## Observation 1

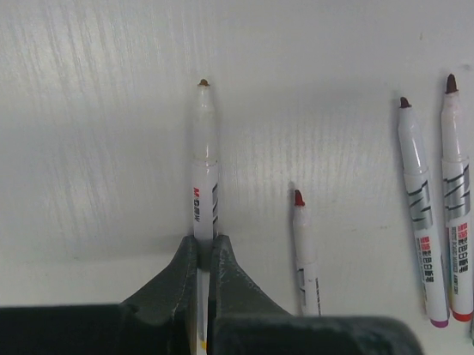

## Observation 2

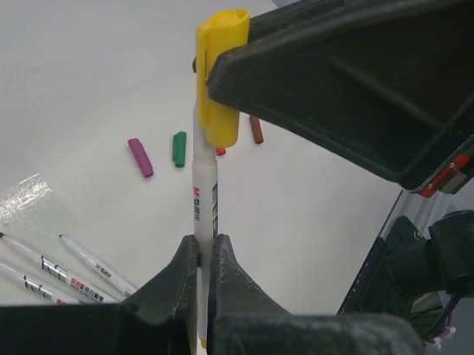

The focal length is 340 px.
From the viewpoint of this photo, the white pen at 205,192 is 128 mm away.
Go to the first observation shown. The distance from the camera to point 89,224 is 138 mm.
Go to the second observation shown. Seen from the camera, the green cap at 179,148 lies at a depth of 362 mm.
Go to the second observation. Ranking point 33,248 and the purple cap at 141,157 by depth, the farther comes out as the purple cap at 141,157.
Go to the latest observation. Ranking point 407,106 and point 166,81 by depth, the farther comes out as point 166,81.
